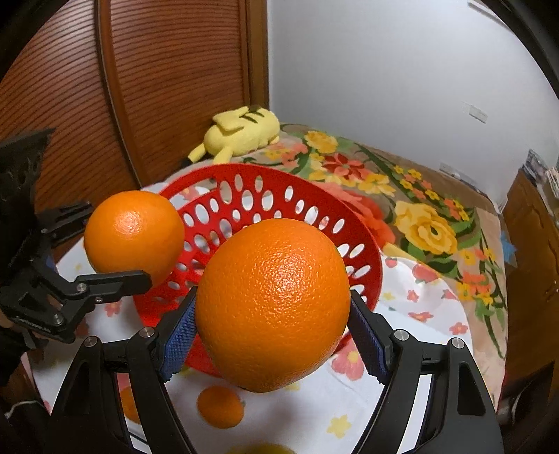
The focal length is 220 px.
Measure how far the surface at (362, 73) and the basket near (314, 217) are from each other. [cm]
177.9
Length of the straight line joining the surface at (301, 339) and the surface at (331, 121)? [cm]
209.7
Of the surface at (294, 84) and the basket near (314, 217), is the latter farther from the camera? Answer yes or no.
no
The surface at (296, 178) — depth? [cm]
26.2
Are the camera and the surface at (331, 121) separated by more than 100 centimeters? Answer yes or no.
yes
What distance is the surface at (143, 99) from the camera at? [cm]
57.7
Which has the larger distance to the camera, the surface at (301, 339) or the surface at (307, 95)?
surface at (307, 95)
